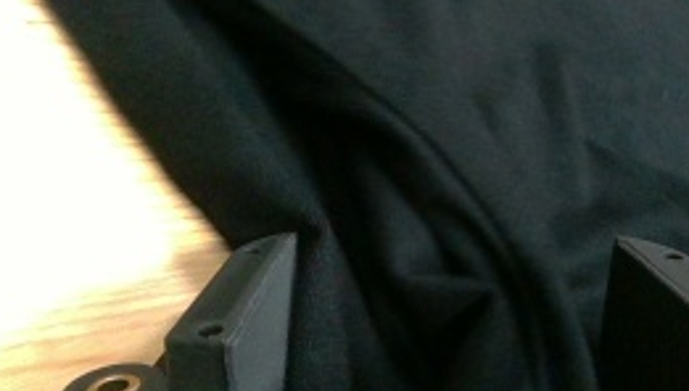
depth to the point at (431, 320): 10 centimeters
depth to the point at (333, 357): 9 centimeters
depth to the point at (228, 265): 8 centimeters
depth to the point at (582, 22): 22 centimeters
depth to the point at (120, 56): 9 centimeters
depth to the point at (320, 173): 11 centimeters
